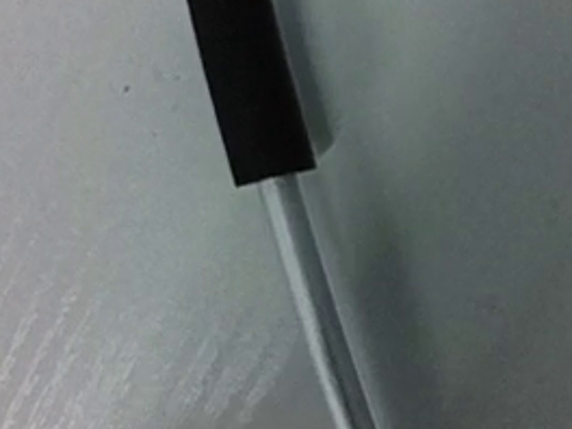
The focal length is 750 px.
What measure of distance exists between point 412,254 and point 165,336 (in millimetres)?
35

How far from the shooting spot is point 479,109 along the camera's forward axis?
0.096 metres

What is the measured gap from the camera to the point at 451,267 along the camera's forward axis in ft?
0.317

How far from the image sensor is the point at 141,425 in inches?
3.93

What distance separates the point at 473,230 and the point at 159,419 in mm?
50

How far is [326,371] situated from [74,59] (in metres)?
0.054

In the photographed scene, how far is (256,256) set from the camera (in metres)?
0.098

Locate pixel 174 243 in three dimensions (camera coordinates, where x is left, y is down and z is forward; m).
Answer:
(0.015, 0.004, 0.099)

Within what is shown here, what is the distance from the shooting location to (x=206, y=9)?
89mm

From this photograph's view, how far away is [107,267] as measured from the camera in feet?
0.328

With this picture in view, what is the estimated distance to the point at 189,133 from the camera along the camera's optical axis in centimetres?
9.9

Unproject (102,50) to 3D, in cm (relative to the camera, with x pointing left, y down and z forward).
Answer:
(2.6, -2.2, 10.0)

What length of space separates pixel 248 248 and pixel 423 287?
2.4 centimetres

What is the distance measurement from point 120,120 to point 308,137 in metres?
0.026

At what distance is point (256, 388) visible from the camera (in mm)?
99

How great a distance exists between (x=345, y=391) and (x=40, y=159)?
52 mm

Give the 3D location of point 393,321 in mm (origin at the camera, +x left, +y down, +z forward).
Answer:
(-14, 14, 97)

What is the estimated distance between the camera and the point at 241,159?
0.298 ft
